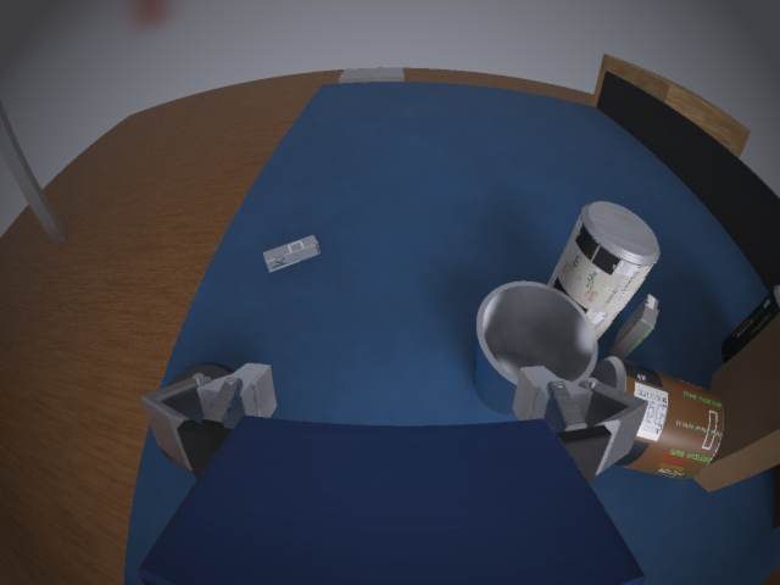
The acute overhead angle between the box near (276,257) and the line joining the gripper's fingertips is 28°.
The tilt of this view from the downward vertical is 40°.
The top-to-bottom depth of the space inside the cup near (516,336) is 6.8 cm.
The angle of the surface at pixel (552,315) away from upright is 10°.
